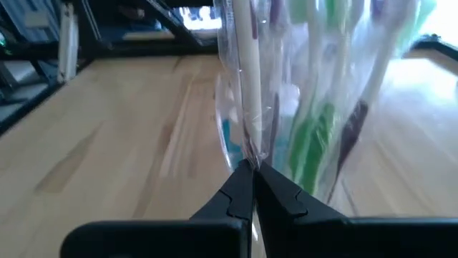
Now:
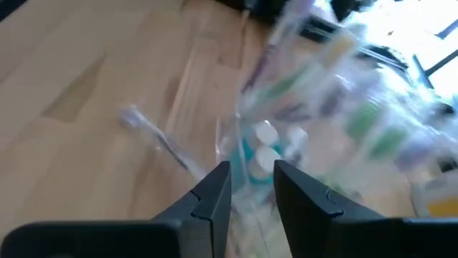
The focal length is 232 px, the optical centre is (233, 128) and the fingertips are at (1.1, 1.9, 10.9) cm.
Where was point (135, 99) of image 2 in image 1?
[127, 154]
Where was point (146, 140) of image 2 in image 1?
[139, 186]
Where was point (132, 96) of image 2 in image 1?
[124, 153]
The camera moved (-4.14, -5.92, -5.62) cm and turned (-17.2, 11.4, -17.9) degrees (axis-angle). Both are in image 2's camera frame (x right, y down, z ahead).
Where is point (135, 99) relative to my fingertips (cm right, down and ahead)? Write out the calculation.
In image 1: (127, 154)
Lens distortion: small
Without the rotation = (127, 154) rotated by (17.2, -11.4, 17.9) degrees = (68, 35)
Parallax in x = 68 - 135 = -67 px
Pixels from centre = 68 - 233 = -165 px
Depth = (focal length × move right - pixels from centre × move ahead) / parallax = (232 × (-4.14) - (-165) × (-5.62)) / (-67) = (-960.48 - 927.3) / (-67) = -1887.78 / (-67) = 28.2 cm
Right of the camera = (x - centre x) × depth / focal length = (135 - 233) × 28.2 / 232 = -11.9 cm
Down from the camera = (y - centre y) × depth / focal length = (99 - 128) × 28.2 / 232 = -3.5 cm
From the fingertips = (right, down, depth) - fingertips = (-11.9, -3.5, 28.2) - (1.1, 1.9, 10.9) = (-13.0, -5.4, 17.3) cm
Between the fingers? no
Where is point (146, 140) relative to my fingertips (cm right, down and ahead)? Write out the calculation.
In image 1: (139, 186)
Lens distortion: small
Without the rotation = (139, 186) rotated by (17.2, -11.4, 17.9) degrees = (78, 76)
Parallax in x = 78 - 146 = -68 px
Pixels from centre = 78 - 233 = -155 px
Depth = (focal length × move right - pixels from centre × move ahead) / parallax = (232 × (-4.14) - (-155) × (-5.62)) / (-68) = (-960.48 - 871.1) / (-68) = -1831.58 / (-68) = 26.9 cm
Right of the camera = (x - centre x) × depth / focal length = (146 - 233) × 26.9 / 232 = -10.1 cm
Down from the camera = (y - centre y) × depth / focal length = (140 - 128) × 26.9 / 232 = 1.4 cm
From the fingertips = (right, down, depth) - fingertips = (-10.1, 1.4, 26.9) - (1.1, 1.9, 10.9) = (-11.2, -0.5, 16.0) cm
Between the fingers? no
